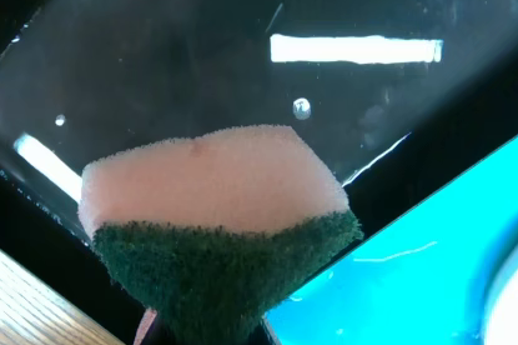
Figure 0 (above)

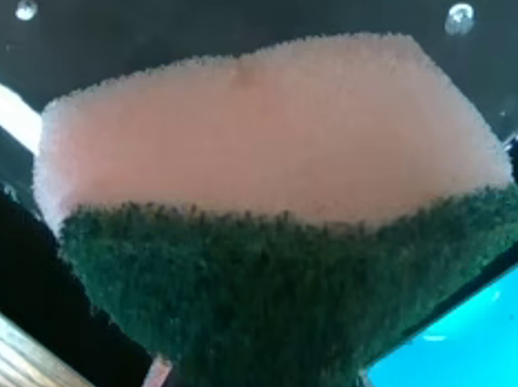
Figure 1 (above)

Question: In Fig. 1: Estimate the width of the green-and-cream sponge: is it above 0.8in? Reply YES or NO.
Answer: YES.

